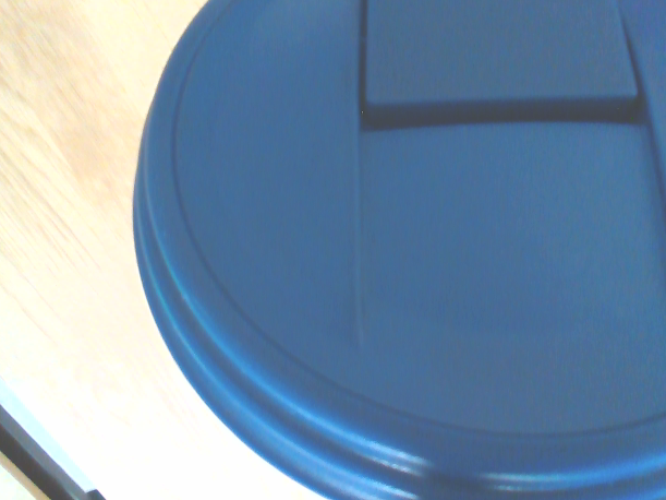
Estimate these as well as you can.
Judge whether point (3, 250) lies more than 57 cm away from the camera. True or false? False
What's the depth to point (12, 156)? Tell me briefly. From the lens, point (12, 156) is about 32.9 cm away.
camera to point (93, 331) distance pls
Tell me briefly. Point (93, 331) appears at a camera distance of 38.0 cm.
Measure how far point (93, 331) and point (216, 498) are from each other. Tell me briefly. The straight-line distance between point (93, 331) and point (216, 498) is 15.2 cm.
